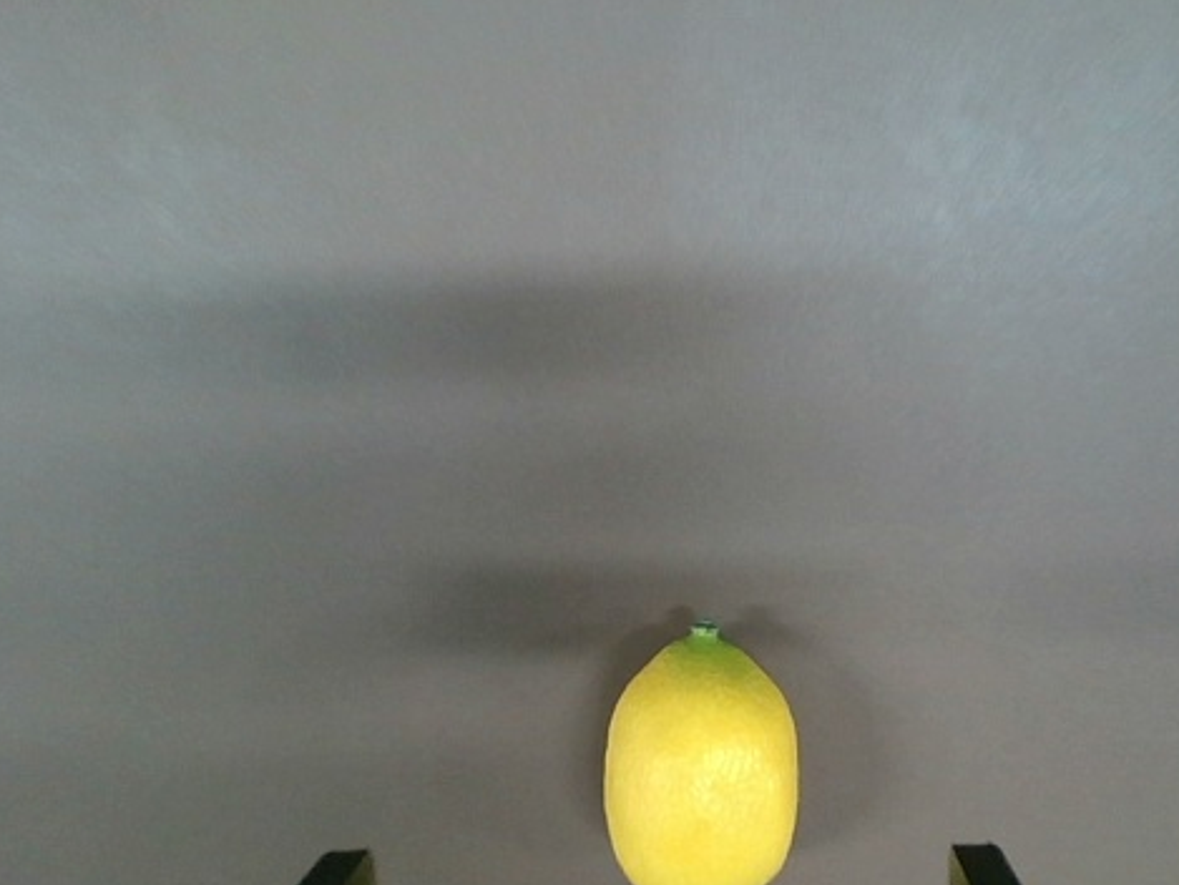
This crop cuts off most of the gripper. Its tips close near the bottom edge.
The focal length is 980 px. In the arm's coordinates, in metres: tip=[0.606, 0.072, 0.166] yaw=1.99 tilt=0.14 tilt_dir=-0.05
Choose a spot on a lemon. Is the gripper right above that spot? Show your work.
Lemon: pixel (700, 785)
Where the gripper would land: (724, 568)
Gap right in the picture ≈ -0.005 m
Gap up in the picture ≈ -0.047 m
Picture right, in the arm's axes = (cos(yaw), sin(yaw)) = (cos(1.99), sin(1.99)) = (-0.407, 0.913)
Picture up, in the arm's axes = (-sin(yaw), cos(yaw)) = (-0.913, -0.407)
Move = gap right · picture right + gap up · picture up = -0.005 · (-0.407, 0.913) + (-0.047) · (-0.913, -0.407) = (0.045, 0.015) m
Target = tip + move = (0.606, 0.072) + (0.045, 0.015) = (0.651, 0.087) m
Distance to move = √(0.045² + 0.015²) = 0.047 m
Lined up (within 0.02 m)? 0.047 ≥ 0.02, so no
